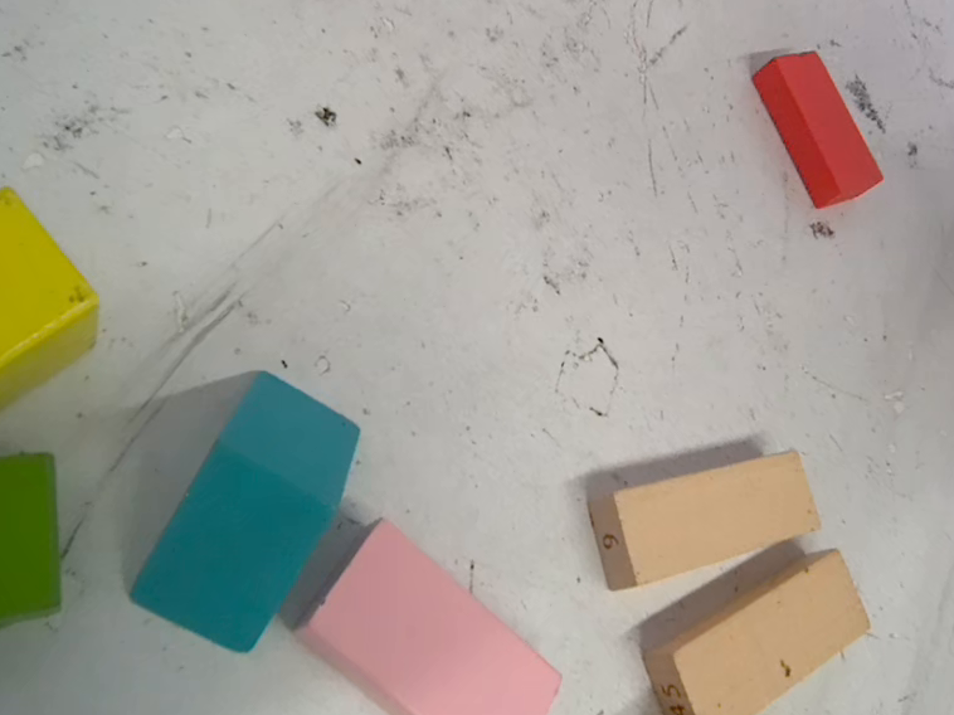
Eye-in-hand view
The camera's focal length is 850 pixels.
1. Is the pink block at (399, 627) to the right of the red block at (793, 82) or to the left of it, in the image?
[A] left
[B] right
[A]
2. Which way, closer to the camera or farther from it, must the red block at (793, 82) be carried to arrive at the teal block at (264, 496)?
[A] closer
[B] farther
[A]
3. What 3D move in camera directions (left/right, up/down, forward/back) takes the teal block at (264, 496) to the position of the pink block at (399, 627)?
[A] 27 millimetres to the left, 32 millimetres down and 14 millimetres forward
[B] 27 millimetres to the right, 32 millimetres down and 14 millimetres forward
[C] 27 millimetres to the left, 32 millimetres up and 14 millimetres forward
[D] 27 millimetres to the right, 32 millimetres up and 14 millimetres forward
[B]
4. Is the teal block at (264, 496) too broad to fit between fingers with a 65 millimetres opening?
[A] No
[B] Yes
[A]
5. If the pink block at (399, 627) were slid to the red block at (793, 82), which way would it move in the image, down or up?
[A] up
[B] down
[A]
